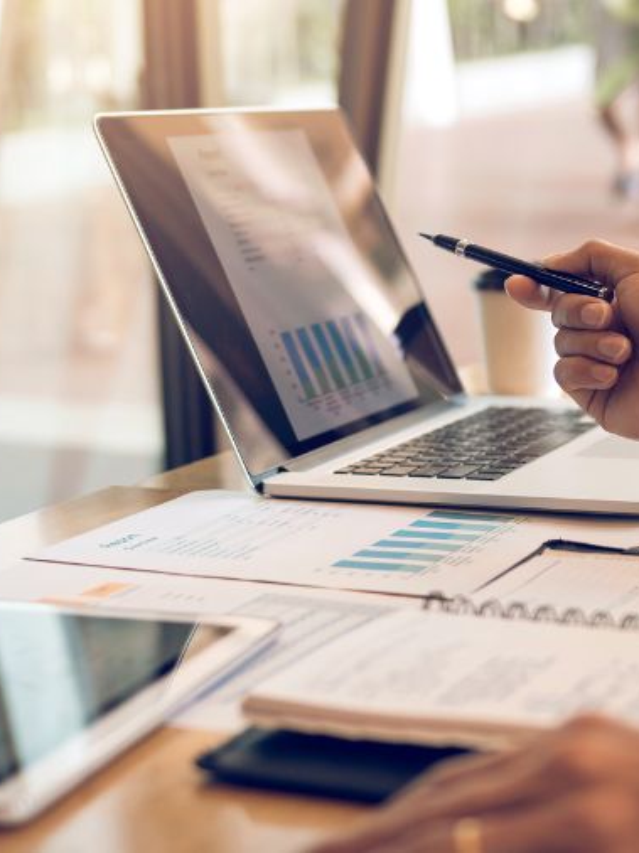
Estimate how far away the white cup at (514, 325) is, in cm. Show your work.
Endpoints: (503, 274), (519, 396)
True size ≈ 12.9 cm
Apparent size = √((519 − 503)² + (396 − 274)²) = 123 px
Focal length ≈ 1490 px
Distance = focal length × true size / apparent size = 1490 × 12.9 / 123 = 156.3 cm
